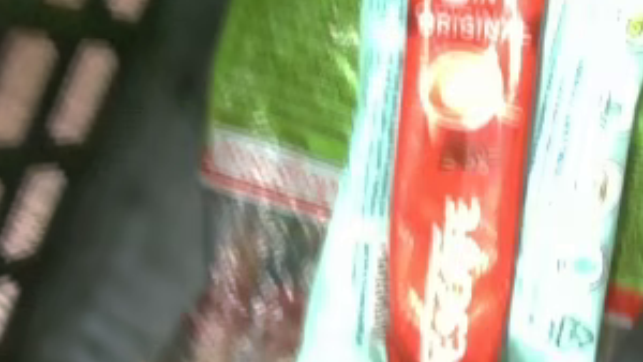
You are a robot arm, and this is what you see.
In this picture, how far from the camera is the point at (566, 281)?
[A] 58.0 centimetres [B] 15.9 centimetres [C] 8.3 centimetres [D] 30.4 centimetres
B
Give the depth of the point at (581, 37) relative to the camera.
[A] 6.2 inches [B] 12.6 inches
A
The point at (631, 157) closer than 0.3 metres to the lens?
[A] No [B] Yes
B
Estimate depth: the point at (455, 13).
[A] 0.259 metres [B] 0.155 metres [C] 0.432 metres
B
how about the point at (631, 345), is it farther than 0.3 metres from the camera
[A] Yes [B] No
B
